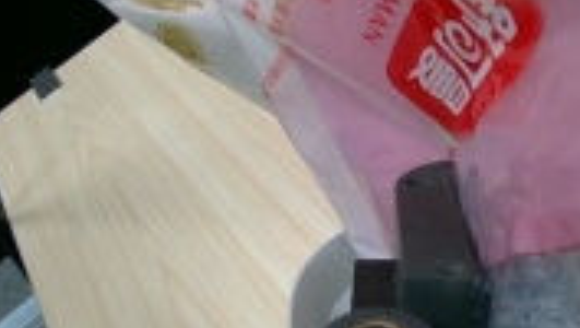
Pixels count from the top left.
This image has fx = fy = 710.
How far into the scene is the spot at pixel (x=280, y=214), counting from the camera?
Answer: 36.4 cm or so.
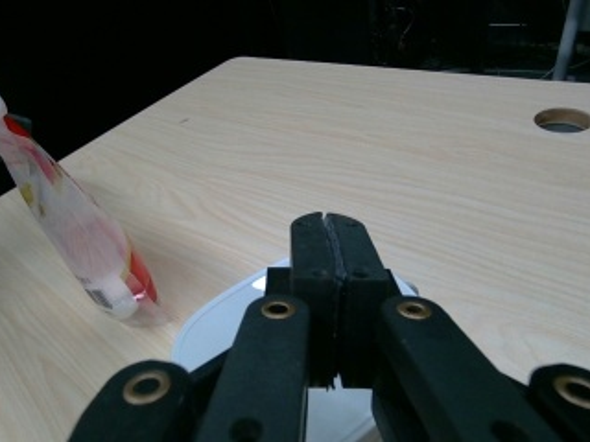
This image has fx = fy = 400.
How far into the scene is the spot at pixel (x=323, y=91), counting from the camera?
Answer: 54.9 cm or so.
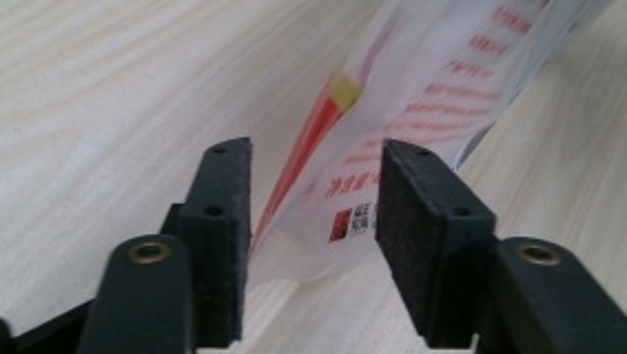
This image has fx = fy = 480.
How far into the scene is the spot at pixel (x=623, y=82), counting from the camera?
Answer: 31.6 cm or so.
